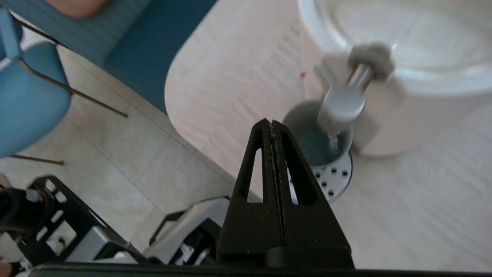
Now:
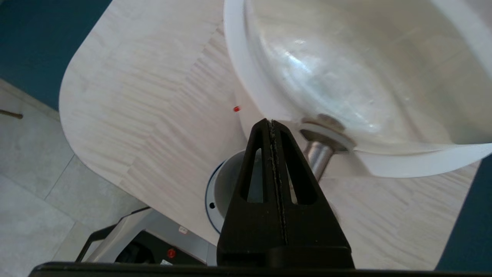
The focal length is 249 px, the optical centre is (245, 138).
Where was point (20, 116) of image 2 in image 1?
[126, 115]
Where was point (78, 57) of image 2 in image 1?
[182, 52]
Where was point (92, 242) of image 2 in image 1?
[166, 222]
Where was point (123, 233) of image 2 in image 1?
[192, 217]
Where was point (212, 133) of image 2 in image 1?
[280, 112]
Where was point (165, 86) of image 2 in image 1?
[244, 74]
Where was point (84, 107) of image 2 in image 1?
[182, 89]
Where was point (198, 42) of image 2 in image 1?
[274, 39]
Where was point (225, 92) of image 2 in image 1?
[293, 79]
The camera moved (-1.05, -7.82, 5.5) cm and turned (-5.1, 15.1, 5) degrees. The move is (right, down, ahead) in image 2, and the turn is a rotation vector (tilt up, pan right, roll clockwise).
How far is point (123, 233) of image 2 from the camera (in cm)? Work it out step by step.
In image 1: (192, 217)
Lens distortion: small
With the camera's turn undone = (192, 217) rotated by (5.1, -15.1, -5) degrees = (127, 207)
Shift in y = 207 - 233 = -26 px
Pixels from centre = 207 - 138 = 69 px
Depth = (focal length × move down - pixels from centre × move ahead) / shift = (249 × (-7.82) - 69 × 5.5) / (-26) = (-1947.18 - 379.5) / (-26) = -2326.68 / (-26) = 89.5 cm
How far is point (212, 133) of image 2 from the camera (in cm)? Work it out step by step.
In image 1: (280, 112)
Lens distortion: small
With the camera's turn undone = (280, 112) rotated by (5.1, -15.1, -5) degrees = (211, 89)
Shift in y = 89 - 133 = -44 px
Pixels from centre = 89 - 138 = -49 px
Depth = (focal length × move down - pixels from centre × move ahead) / shift = (249 × (-7.82) - (-49) × 5.5) / (-44) = (-1947.18 - (-269.5)) / (-44) = -1677.68 / (-44) = 38.1 cm
